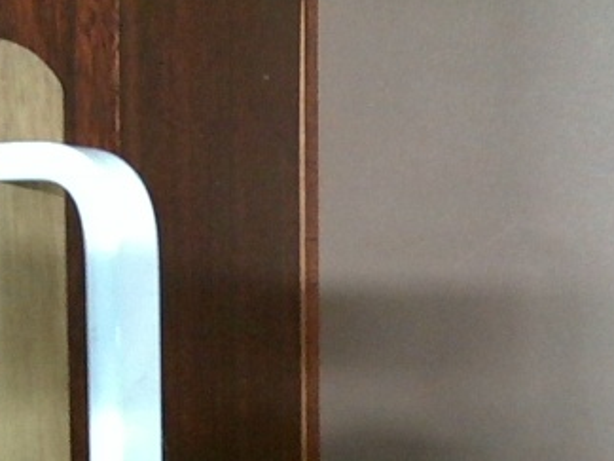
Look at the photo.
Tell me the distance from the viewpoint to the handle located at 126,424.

13.9 centimeters

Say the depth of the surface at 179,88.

21.6 centimeters

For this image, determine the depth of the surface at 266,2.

25.9 centimeters

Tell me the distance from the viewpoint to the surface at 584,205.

24.4 centimeters

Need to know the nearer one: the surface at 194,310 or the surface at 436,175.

The surface at 194,310

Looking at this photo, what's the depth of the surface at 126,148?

19.6 centimeters

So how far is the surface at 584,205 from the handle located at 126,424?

17.1 centimeters

